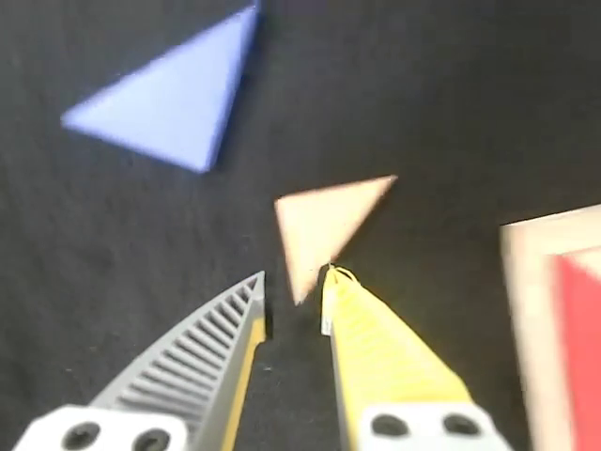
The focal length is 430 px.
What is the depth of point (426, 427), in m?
0.07
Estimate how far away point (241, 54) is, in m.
0.14
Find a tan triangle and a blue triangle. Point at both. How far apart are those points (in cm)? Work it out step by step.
Tan triangle: at (329, 221), depth ≈ 14.3 cm
Blue triangle: at (170, 94), depth ≈ 14.0 cm
Offset across the image ≈ 6.7 cm
Depth offset = 14.3 − 14.0 = 0.3 cm
Total distance = √(offset across the image² + depth offset²) = √(6.7² + 0.3²) = 6.7 cm
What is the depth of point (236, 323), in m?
0.11
